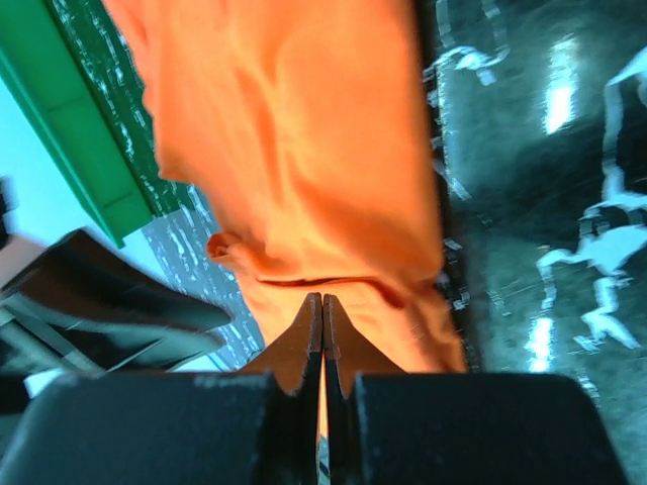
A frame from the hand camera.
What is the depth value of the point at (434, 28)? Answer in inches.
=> 4.1 inches
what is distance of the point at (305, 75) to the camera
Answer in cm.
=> 13.6 centimeters
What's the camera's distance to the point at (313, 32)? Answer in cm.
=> 12.8 centimeters
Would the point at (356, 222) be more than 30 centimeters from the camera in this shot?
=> no
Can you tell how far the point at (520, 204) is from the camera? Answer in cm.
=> 11.2 centimeters
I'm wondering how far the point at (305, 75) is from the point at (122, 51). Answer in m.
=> 0.245 meters
